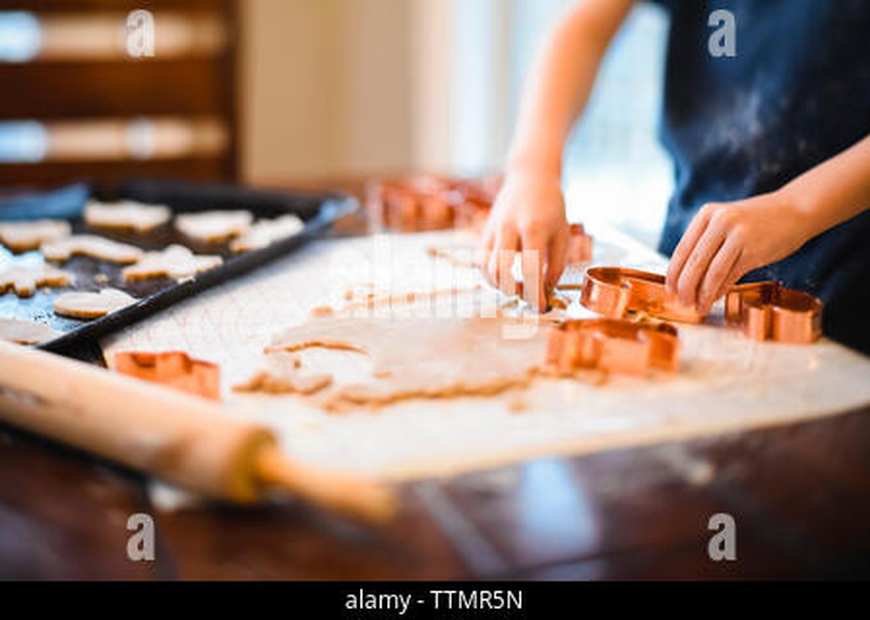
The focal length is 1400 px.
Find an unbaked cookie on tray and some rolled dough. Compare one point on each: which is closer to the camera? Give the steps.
Unbaked cookie on tray: at (92, 250), depth ~ 116.0 cm
Rolled dough: at (425, 355), depth ~ 91.9 cm
Compare the depths: 91.9 < 116.0
Closer: rolled dough
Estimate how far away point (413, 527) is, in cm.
72.6
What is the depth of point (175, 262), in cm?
110.3
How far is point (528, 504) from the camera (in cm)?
74.6
